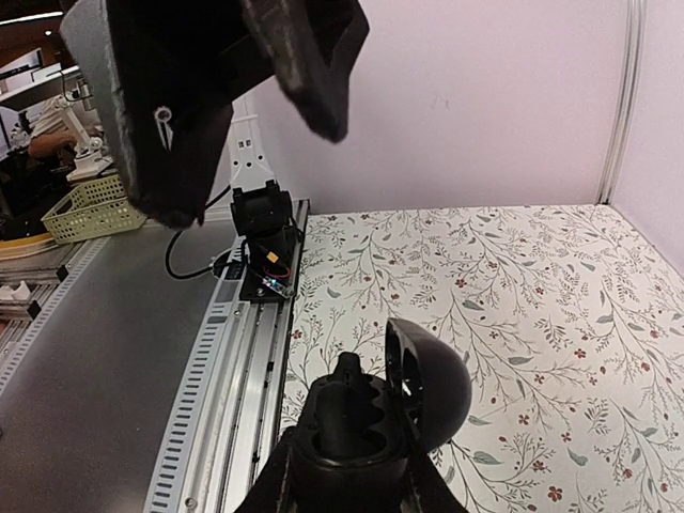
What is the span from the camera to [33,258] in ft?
2.268

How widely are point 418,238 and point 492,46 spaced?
0.401 m

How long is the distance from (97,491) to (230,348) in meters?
0.251

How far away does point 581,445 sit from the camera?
11.62 inches

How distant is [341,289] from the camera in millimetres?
536

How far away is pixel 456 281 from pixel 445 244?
101 mm

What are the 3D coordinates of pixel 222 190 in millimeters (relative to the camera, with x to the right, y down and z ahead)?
(-259, -138, 747)

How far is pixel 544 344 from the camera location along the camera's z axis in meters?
0.415

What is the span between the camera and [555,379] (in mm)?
369

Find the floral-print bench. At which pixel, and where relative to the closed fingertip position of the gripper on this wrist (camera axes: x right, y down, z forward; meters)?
(513, 289), offset (0.255, -0.001, 0.414)

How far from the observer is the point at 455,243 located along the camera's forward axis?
61.2cm

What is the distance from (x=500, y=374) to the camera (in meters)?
0.389

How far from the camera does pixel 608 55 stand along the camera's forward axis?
1.817 feet

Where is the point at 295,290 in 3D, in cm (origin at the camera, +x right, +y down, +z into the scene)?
(-7.2, 5.3, 54.6)

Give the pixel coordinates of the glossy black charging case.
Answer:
[428, 381]

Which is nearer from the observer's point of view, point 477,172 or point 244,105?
point 244,105

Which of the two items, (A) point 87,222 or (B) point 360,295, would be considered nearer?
(B) point 360,295

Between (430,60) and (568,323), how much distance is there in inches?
20.04

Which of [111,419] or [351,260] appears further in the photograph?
[351,260]
